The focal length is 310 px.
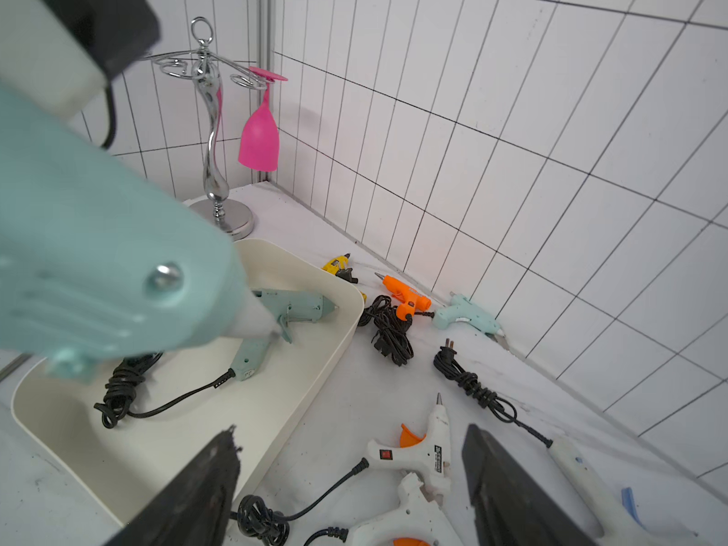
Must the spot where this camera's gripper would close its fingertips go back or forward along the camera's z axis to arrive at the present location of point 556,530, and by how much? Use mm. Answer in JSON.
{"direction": "back", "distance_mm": 34}

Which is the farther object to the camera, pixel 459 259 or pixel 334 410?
pixel 459 259

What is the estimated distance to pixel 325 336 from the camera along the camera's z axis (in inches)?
20.32

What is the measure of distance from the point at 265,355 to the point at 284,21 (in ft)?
2.221

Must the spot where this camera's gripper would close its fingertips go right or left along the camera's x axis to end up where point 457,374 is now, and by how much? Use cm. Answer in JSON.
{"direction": "right", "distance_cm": 15.1}

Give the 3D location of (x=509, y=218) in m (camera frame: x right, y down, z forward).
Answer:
(0.249, -0.087, 0.533)

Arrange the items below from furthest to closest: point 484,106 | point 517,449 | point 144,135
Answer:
1. point 144,135
2. point 484,106
3. point 517,449

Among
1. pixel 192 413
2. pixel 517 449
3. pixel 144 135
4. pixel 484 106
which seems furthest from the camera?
pixel 144 135

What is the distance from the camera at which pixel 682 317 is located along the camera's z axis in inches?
16.79

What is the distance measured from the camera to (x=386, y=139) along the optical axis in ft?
2.058

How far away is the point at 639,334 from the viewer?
1.524 ft

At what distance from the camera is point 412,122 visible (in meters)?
0.578

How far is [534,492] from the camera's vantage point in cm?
7.0

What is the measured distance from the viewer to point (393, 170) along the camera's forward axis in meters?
0.645

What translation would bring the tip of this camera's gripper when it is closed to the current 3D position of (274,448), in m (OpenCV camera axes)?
(-0.095, 0.127, 0.234)

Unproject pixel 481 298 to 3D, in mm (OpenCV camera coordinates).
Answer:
(234, 48, 618)

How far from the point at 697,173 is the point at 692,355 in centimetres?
22.8

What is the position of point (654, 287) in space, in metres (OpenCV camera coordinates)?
(0.403, 0.019, 0.436)

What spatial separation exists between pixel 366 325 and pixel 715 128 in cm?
50.0

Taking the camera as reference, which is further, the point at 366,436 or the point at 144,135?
the point at 144,135

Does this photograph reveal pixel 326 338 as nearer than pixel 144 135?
Yes

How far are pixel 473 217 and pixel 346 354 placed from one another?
0.330 meters

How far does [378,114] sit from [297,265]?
32.9 cm

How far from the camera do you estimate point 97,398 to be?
0.364 metres

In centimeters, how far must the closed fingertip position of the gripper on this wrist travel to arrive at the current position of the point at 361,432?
34.6

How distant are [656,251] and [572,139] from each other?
0.590ft

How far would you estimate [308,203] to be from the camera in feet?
2.788
